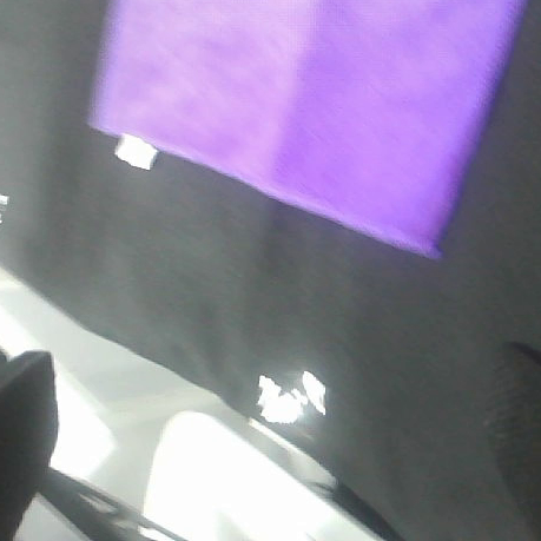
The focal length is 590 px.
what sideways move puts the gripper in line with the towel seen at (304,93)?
right by 1.0 inches
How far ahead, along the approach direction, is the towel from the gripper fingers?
roughly 9.8 inches
